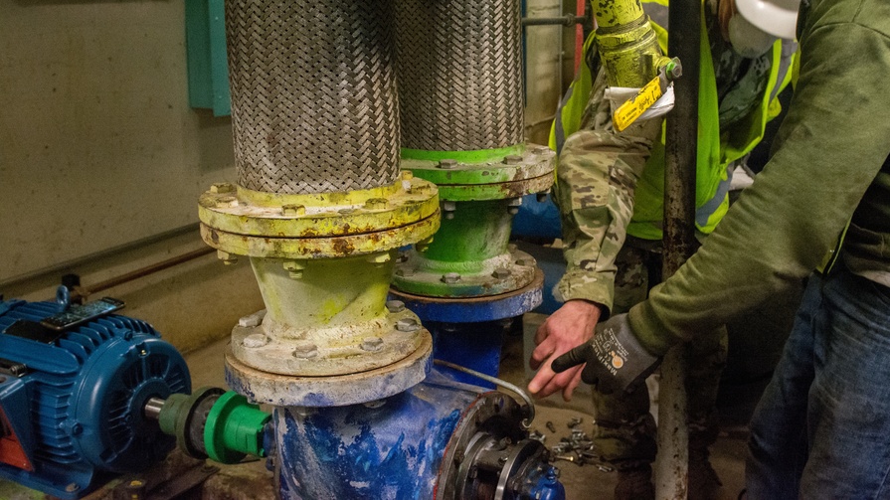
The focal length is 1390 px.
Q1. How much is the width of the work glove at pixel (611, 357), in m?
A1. About 0.125m across.

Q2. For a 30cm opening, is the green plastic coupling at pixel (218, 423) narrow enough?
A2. yes

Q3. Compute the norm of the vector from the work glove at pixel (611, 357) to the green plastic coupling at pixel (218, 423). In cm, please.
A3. Looks like 74.1cm.

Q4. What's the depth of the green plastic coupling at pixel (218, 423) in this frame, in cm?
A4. The camera is 255.8cm from the green plastic coupling at pixel (218, 423).

